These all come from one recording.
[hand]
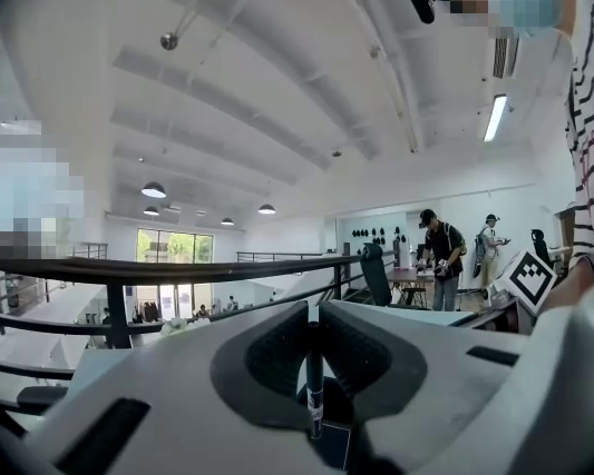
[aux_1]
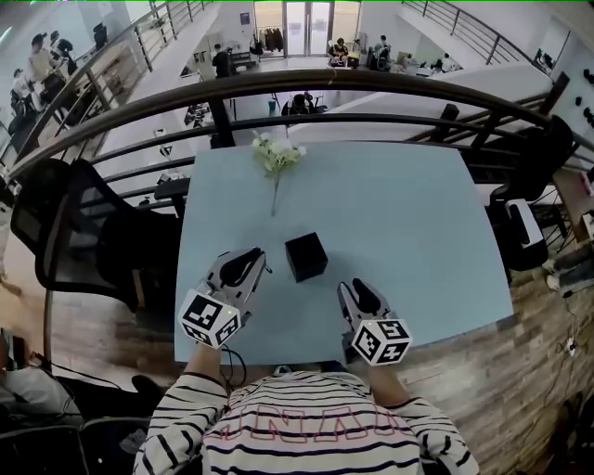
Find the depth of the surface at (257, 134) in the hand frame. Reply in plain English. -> The surface at (257, 134) in the hand frame sits about 12.0 feet away.
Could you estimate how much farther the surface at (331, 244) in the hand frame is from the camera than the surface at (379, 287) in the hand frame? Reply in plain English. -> Close to 14.5 feet.
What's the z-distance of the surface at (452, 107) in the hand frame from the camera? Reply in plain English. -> 6.1 feet or so.
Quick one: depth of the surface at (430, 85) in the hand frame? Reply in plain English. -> 5.3 feet or so.
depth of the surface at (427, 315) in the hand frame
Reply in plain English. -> That's 2.2 feet.
